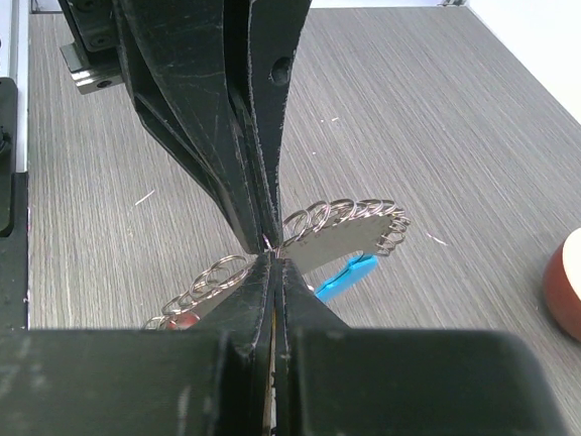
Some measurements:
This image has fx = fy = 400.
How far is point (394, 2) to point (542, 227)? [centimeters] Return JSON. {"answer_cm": 50.2}
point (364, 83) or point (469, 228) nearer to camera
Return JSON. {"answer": "point (469, 228)"}
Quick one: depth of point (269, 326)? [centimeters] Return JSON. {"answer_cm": 8.4}
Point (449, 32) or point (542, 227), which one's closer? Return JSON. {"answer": "point (542, 227)"}
